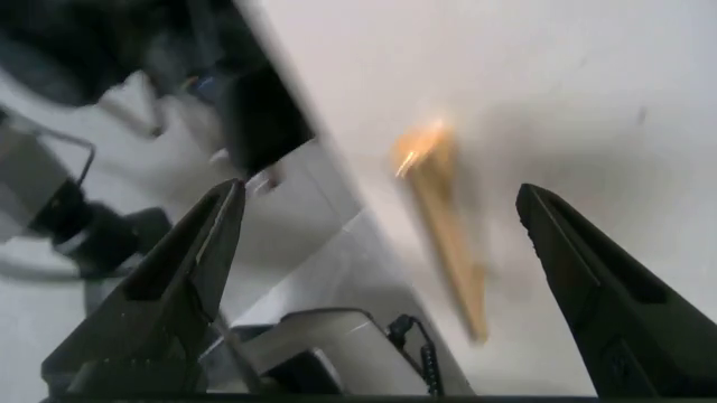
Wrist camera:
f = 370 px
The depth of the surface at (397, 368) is 67.0 cm.
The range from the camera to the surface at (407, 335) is 74.2 cm.
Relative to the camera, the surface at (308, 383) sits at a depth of 68.2 cm.
